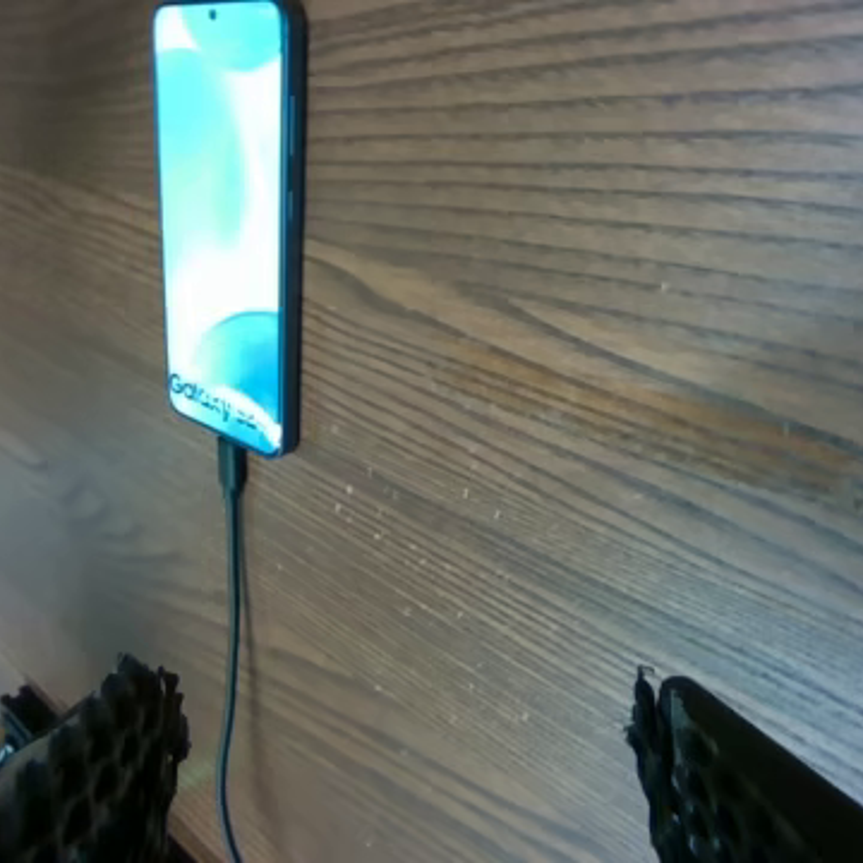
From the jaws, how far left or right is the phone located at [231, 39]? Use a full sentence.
The sideways correction needed to align the end effector with the phone located at [231, 39] is 6.5 centimetres to the left.
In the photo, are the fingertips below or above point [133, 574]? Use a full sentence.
In the photo, the fingertips are below point [133, 574].
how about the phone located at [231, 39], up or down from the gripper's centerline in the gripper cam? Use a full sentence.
As shown by the wrist cam, the gripper reaches the phone located at [231, 39] in aim by moving up.
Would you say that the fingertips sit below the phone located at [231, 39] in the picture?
Yes.
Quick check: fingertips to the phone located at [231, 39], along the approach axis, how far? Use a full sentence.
The phone located at [231, 39] lies ahead of the gripper tips, along the gripper axis, by 21.4 centimetres.
